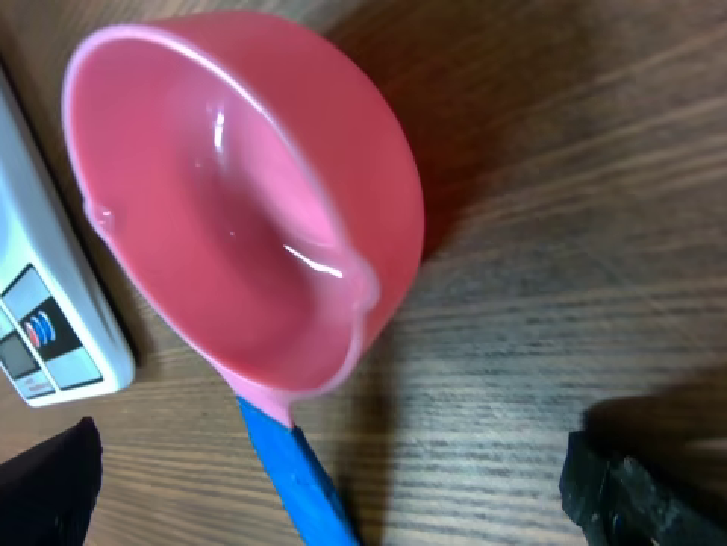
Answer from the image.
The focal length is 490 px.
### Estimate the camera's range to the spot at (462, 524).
Close to 4.9 in.

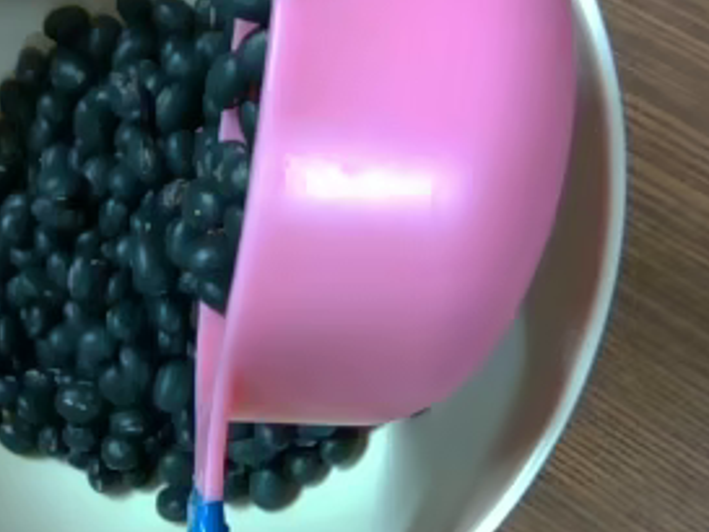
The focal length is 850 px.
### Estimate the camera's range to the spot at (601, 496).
Close to 8.7 in.

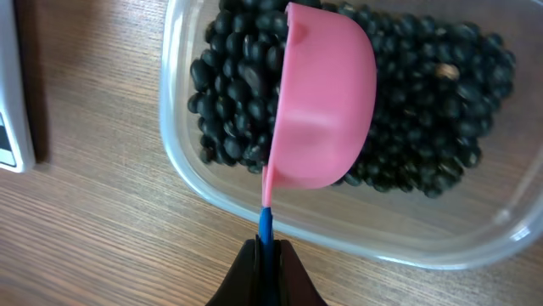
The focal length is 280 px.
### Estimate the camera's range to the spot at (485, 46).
Close to 4.8 in.

